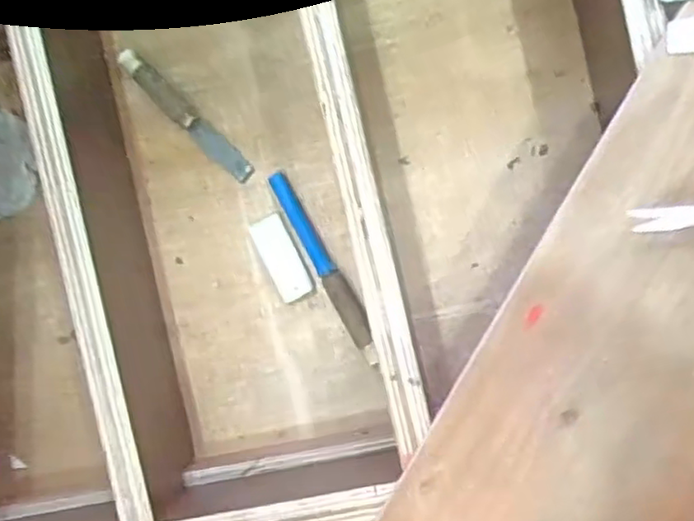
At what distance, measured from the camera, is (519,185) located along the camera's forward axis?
764mm

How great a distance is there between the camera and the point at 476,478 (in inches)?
24.90

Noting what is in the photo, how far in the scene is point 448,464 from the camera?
0.63 meters

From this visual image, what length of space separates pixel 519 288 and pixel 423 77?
11.59 inches

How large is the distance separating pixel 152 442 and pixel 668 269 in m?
0.54

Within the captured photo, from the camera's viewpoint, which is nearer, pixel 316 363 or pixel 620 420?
pixel 620 420

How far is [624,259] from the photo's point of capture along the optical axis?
0.60 meters

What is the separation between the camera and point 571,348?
24.08 inches

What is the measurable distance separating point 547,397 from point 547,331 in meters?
0.06

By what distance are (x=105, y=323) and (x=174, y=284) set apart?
14.6cm

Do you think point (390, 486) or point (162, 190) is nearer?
point (390, 486)

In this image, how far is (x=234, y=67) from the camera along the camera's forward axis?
2.548ft

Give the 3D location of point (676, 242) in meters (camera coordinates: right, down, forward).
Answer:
(0.298, -0.016, 0.598)

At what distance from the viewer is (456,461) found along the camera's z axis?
635 millimetres

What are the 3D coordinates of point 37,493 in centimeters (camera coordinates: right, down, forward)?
(-39.0, 29.4, 83.4)

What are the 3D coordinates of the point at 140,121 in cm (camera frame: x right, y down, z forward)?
(-24.1, -16.2, 77.2)

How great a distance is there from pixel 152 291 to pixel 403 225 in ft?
1.00

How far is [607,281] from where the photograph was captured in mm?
607

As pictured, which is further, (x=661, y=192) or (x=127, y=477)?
(x=127, y=477)

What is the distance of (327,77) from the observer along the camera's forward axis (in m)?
0.63

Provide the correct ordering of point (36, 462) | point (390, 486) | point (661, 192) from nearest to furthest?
point (661, 192) → point (390, 486) → point (36, 462)

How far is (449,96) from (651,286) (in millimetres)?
313

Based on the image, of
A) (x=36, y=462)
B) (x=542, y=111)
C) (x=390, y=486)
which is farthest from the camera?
(x=36, y=462)
